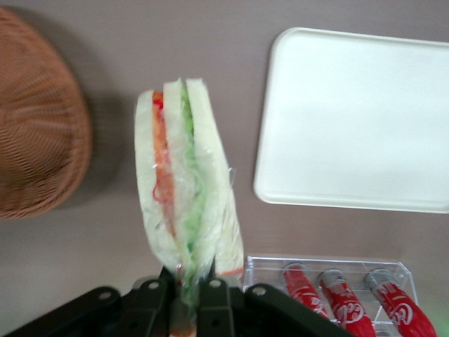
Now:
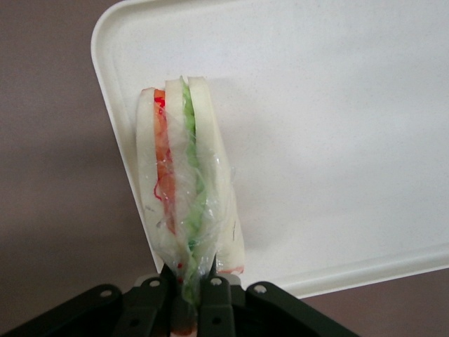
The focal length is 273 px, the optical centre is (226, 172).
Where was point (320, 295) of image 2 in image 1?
[332, 211]
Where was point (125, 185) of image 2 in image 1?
[259, 118]
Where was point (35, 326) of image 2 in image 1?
on the gripper
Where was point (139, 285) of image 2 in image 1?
on the gripper
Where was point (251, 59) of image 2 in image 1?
[348, 73]
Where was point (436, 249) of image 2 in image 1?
[400, 202]
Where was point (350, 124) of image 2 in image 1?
[382, 121]
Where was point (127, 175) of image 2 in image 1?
[263, 113]
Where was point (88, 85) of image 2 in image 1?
[264, 60]
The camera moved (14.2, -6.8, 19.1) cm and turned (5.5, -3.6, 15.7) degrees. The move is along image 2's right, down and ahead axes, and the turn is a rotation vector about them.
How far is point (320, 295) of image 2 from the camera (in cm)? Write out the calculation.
Match in image 1: (332, 211)
Lens distortion: small
Without the rotation = (332, 211) rotated by (-5.5, 3.6, -15.7) degrees = (364, 205)
Parallax in y = 205 - 295 = -90 px
Pixels from centre = 205 - 172 = 33 px
Depth = (focal length * move down - pixels from centre * move ahead) / parallax = (273 * (-6.8) - 33 * 19.1) / (-90) = (-1856.4 - 630.3) / (-90) = -2486.7 / (-90) = 27.6 cm
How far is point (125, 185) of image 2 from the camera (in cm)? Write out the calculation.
Match in image 1: (259, 118)
Lens distortion: small
Without the rotation = (259, 118) rotated by (-5.5, 3.6, -15.7) degrees = (263, 135)
Parallax in x = 263 - 125 = 138 px
Pixels from centre = 263 - 226 = 37 px
Depth = (focal length * move right - pixels from centre * move ahead) / parallax = (273 * 14.2 - 37 * 19.1) / 138 = (3876.6 - 706.7) / 138 = 3169.9 / 138 = 23.0 cm
